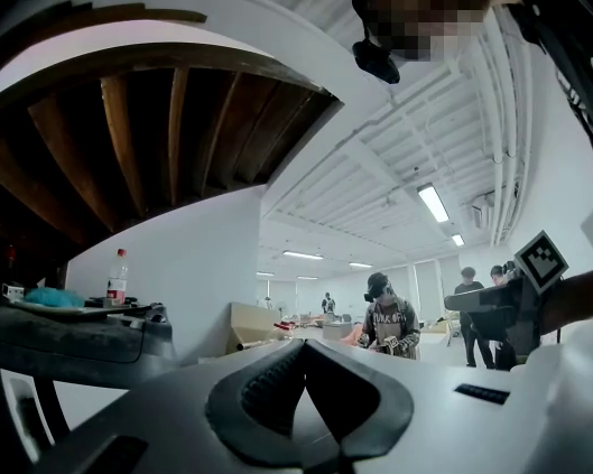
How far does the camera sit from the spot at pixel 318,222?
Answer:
About 3261mm.
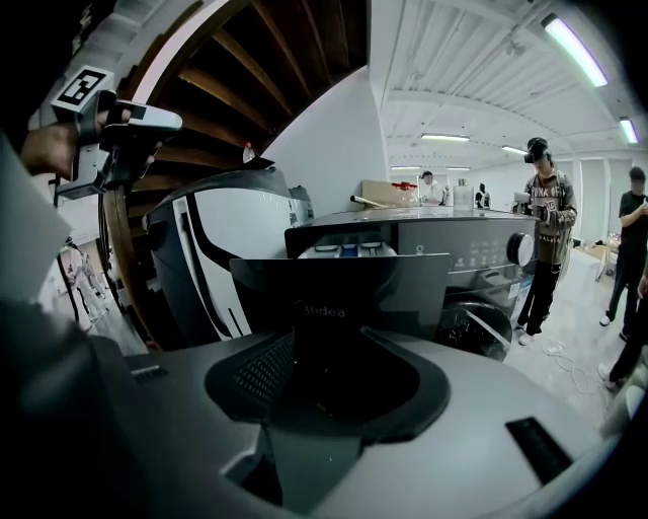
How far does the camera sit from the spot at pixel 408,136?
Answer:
About 2916mm.
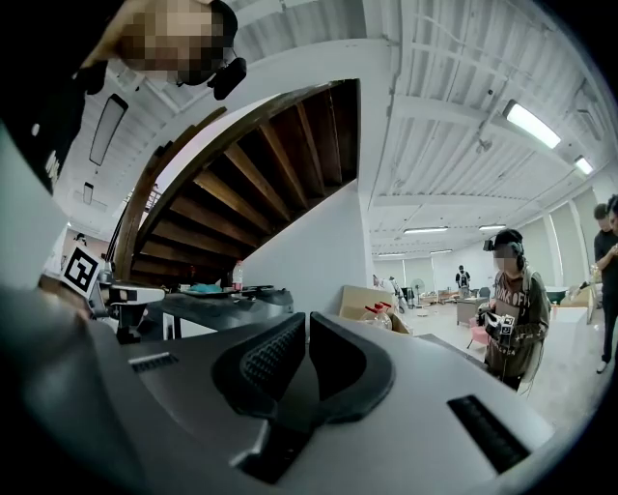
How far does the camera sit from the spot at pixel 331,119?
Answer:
About 950mm.
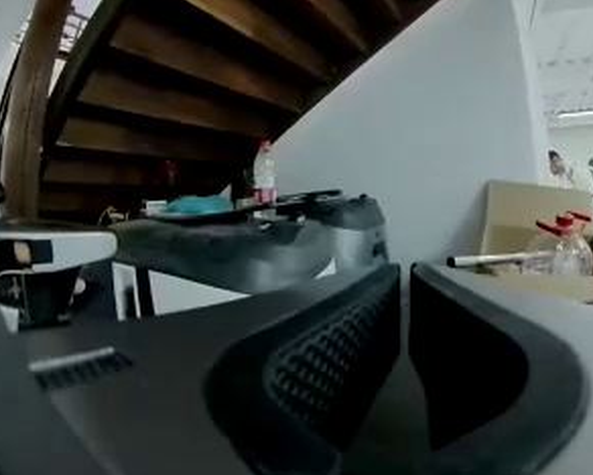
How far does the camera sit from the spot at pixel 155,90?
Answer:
About 1281mm.
